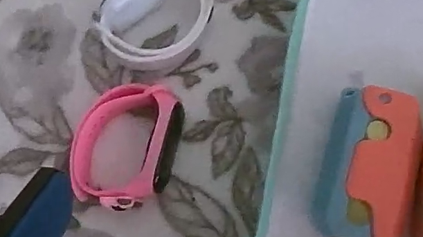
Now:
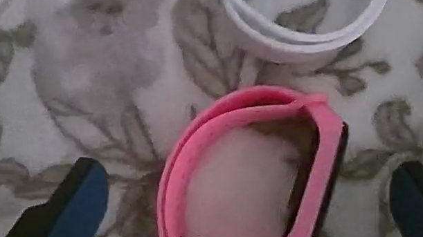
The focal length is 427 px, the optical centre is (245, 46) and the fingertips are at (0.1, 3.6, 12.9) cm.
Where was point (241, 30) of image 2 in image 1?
[114, 53]
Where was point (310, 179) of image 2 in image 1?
[153, 137]
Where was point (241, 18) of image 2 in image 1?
[113, 45]
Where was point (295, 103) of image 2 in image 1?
[146, 93]
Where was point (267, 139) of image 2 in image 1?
[135, 118]
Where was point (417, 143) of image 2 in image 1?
[237, 114]
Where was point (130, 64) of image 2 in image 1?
[55, 81]
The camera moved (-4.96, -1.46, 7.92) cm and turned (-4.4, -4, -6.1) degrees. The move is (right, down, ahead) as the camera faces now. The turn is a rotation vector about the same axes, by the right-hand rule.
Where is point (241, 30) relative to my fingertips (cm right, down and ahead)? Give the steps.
In image 1: (114, 53)
Lens distortion: too large to triangulate
Depth by eye: about 12.8 cm
Right of the camera = (x - centre x) * depth / focal length = (241 - 245) * 12.8 / 427 = -0.1 cm
Down from the camera = (y - centre y) * depth / focal length = (30 - 46) * 12.8 / 427 = -0.5 cm
From the fingertips = (right, down, depth) - fingertips = (-0.1, -0.5, 12.8) - (0.1, 3.6, 12.9) = (-0.2, -4.1, -0.1) cm
Is that point where the fingertips would close? no
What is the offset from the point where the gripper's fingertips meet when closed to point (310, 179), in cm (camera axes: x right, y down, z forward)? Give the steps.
In image 1: (153, 137)
Lens distortion: small
With the camera's turn undone = (153, 137) rotated by (4.4, 4, 6.1) degrees = (178, 94)
Disparity in x = 178 - 310 = -132 px
Pixels from centre = 178 - 245 = -67 px
Depth = (focal length * move right - pixels from centre * move ahead) / disparity = (427 * (-4.96) - (-67) * 7.92) / (-132) = (-2117.92 - (-530.64)) / (-132) = -1587.28 / (-132) = 12.0 cm
Right of the camera: about 1.9 cm
Down from the camera: about 3.9 cm
From the fingertips = (right, down, depth) - fingertips = (1.9, 3.9, 12.0) - (0.1, 3.6, 12.9) = (1.8, 0.3, -0.9) cm
Is that point where the fingertips would close? yes
